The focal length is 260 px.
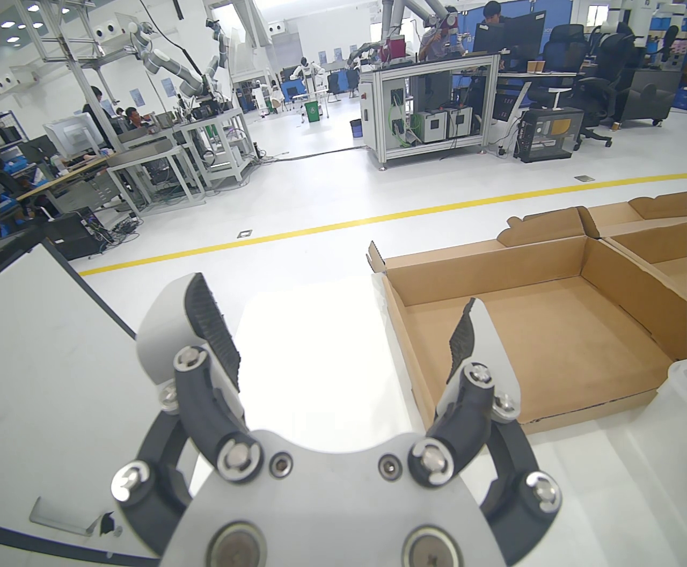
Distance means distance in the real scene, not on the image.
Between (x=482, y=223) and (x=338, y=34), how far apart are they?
229.46 inches

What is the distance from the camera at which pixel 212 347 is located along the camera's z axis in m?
0.089

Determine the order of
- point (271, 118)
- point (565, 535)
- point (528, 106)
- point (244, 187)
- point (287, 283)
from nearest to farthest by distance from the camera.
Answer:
1. point (565, 535)
2. point (287, 283)
3. point (528, 106)
4. point (244, 187)
5. point (271, 118)

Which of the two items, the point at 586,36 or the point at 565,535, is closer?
the point at 565,535

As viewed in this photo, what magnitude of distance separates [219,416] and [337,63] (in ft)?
23.708

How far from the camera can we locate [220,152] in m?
3.568

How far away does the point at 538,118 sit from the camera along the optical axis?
7.436 ft

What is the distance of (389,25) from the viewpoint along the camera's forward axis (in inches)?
102.95

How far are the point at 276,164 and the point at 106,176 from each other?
7.624 feet

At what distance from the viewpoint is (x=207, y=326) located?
9.3 cm

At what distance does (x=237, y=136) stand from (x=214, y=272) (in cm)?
296.4

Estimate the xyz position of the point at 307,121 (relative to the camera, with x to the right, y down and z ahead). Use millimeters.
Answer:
(-630, -3788, 5750)

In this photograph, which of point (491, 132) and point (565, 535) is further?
point (491, 132)

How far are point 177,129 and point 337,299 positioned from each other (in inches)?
148.85

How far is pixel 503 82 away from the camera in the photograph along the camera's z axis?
2.519 m

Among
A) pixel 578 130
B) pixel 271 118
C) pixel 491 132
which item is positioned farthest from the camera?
pixel 271 118

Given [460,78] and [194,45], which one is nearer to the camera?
[460,78]

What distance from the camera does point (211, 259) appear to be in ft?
6.828

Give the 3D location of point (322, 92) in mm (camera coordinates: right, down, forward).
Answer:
(-303, -4488, 5748)

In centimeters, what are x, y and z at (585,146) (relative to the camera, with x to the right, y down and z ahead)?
(270.6, -151.7, 254.4)

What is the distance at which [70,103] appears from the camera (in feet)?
10.889

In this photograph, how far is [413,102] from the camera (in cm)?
277.5

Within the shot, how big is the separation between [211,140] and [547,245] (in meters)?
4.279
